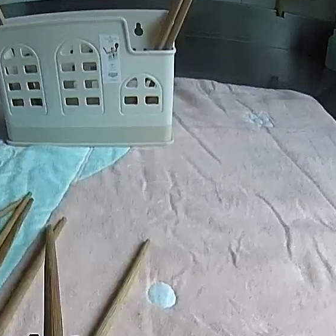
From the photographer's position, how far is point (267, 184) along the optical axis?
37.0cm

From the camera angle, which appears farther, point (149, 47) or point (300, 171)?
point (300, 171)

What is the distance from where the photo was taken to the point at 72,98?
38.0 cm

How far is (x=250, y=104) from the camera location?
1.837 feet

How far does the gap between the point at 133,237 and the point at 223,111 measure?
292 millimetres

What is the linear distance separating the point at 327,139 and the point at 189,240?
0.31 metres

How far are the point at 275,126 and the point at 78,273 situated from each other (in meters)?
0.35

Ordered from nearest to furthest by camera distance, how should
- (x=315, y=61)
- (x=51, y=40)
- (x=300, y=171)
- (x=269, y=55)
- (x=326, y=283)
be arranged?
(x=326, y=283) < (x=51, y=40) < (x=300, y=171) < (x=315, y=61) < (x=269, y=55)

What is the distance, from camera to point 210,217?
31.4 cm

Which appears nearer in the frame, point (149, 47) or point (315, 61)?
point (149, 47)

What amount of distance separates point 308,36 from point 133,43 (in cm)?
91.4

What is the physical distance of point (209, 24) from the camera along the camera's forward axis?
3.589ft

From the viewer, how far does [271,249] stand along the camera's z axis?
28.9 cm

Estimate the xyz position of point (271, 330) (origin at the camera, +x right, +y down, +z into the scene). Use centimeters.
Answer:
(7.5, 10.1, 22.4)

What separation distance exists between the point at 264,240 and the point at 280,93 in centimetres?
40.0

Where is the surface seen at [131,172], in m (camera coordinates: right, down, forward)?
(-0.036, 0.005, 0.364)

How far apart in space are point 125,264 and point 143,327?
5.7 cm

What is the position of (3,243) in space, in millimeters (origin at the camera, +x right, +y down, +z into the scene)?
(-129, 58, 264)

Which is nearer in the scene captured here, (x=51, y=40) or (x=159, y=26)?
(x=51, y=40)

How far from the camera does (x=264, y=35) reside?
1109mm

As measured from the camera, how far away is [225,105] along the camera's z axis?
0.55m

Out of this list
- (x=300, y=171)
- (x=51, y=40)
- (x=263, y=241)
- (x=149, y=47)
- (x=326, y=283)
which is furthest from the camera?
(x=300, y=171)

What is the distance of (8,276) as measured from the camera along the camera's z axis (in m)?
0.24
